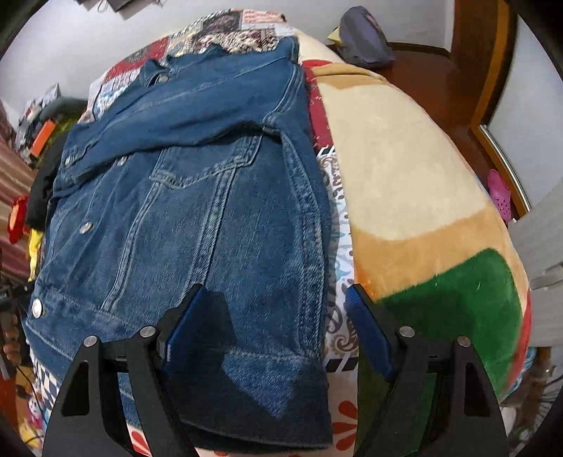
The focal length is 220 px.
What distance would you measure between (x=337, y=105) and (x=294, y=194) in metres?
0.123

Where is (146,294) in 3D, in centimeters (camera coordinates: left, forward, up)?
(8.7, 12.5, -4.2)

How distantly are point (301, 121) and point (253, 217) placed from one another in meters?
0.103

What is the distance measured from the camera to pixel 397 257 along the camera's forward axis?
11.4 cm

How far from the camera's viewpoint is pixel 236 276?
0.123 metres

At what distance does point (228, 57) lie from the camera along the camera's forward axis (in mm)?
256

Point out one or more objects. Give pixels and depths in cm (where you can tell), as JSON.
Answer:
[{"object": "purple cap", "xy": [366, 38]}, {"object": "jacket", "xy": [197, 196], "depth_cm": 15.6}]

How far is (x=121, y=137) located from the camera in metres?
0.208

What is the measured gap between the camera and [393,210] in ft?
0.424

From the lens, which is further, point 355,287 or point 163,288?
point 163,288

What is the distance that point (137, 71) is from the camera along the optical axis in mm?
443

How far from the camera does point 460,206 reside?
0.396 feet

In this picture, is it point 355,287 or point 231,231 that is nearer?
point 355,287

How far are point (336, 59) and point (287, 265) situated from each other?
490 millimetres

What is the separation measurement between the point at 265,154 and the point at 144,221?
11.2 centimetres

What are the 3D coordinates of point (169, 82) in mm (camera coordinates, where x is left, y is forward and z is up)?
(163, 247, 234)

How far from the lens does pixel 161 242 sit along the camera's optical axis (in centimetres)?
14.3

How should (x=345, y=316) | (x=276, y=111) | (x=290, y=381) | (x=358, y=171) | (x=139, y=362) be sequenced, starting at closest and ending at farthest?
(x=139, y=362)
(x=290, y=381)
(x=345, y=316)
(x=358, y=171)
(x=276, y=111)
